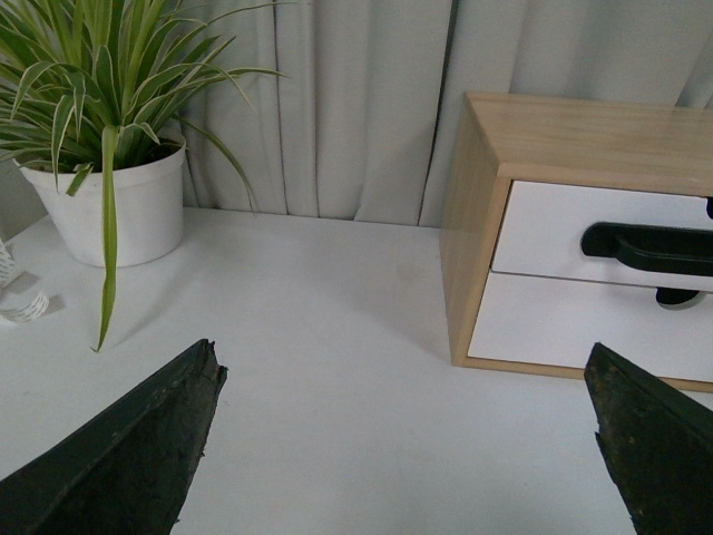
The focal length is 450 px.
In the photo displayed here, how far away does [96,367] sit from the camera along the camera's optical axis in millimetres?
414

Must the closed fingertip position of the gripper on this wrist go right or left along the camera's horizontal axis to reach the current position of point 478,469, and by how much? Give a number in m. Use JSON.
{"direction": "right", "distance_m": 0.086}

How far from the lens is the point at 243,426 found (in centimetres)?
37.3

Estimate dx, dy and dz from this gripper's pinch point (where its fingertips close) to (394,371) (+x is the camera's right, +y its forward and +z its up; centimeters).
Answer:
(2.7, 33.1, -7.6)

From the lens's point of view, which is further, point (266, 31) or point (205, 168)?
point (205, 168)

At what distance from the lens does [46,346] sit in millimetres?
432

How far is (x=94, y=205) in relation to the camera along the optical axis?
0.48 m

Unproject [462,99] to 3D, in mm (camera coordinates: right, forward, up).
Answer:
(132, 548, 216)

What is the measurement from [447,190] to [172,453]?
1.902ft

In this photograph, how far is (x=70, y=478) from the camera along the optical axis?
6.0 cm

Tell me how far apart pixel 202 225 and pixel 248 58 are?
0.789ft

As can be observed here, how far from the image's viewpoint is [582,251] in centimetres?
35.1

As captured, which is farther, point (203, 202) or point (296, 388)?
point (203, 202)

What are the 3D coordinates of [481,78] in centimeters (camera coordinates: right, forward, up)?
(15.2, 53.4, 23.6)

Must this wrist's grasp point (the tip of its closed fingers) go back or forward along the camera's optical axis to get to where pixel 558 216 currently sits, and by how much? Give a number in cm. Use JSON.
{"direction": "forward", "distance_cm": 23.7}

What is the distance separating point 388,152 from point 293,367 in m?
0.33

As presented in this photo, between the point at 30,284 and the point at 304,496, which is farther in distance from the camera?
the point at 30,284

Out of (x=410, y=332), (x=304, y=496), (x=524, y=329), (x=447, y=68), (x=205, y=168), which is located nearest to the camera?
(x=304, y=496)

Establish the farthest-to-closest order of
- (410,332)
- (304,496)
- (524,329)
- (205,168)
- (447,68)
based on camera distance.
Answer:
1. (205,168)
2. (447,68)
3. (410,332)
4. (524,329)
5. (304,496)

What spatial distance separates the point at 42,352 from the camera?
425 mm

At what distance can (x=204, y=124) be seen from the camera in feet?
2.00

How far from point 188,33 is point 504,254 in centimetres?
42.2

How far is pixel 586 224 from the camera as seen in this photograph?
34.0 centimetres

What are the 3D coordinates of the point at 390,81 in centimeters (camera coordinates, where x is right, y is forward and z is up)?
(4.2, 54.6, 23.7)

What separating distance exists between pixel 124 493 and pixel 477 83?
0.57 m

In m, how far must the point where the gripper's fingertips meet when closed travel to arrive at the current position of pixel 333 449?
0.29

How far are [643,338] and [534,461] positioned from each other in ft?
0.50
